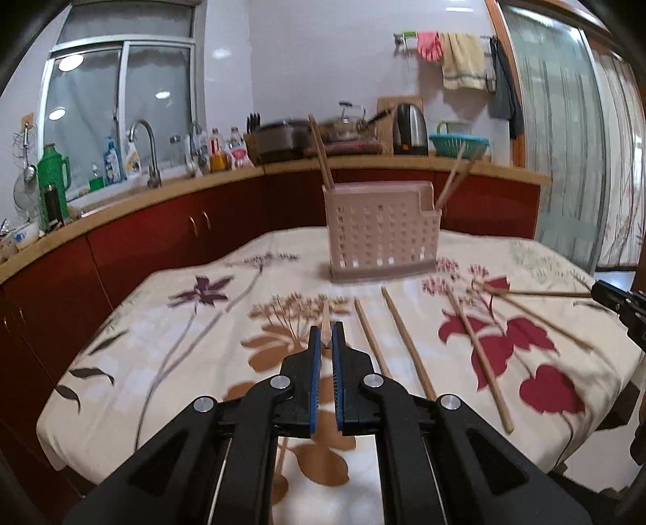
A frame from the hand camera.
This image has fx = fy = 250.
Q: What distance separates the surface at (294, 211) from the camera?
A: about 105.9 centimeters
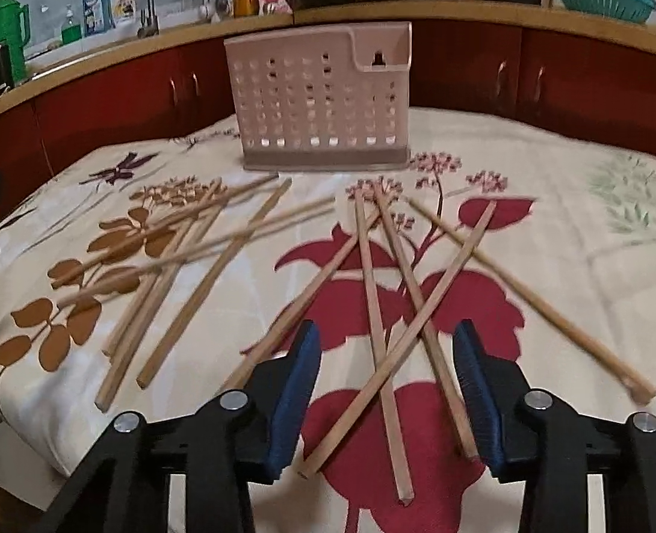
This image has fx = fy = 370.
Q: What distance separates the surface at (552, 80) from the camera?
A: about 53.7 centimeters
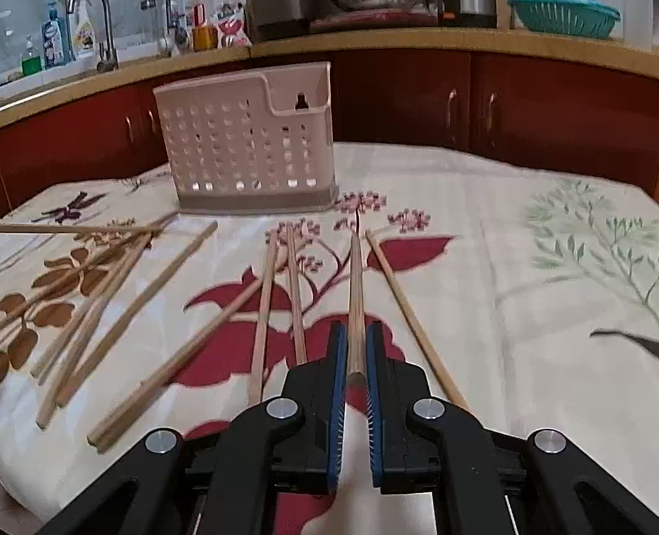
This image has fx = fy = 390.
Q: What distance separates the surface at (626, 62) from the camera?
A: about 40.4 centimeters
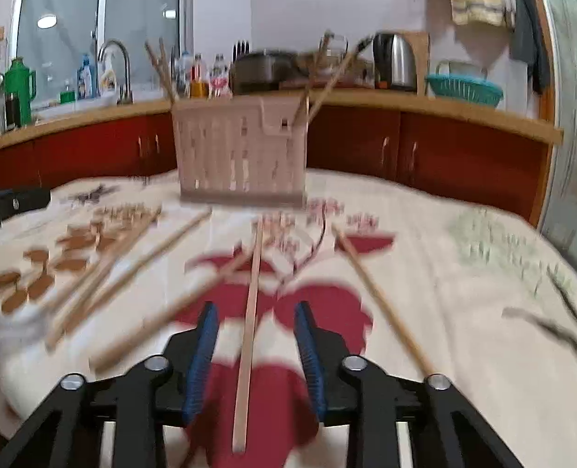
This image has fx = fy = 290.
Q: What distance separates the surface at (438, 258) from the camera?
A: about 27.2 centimeters
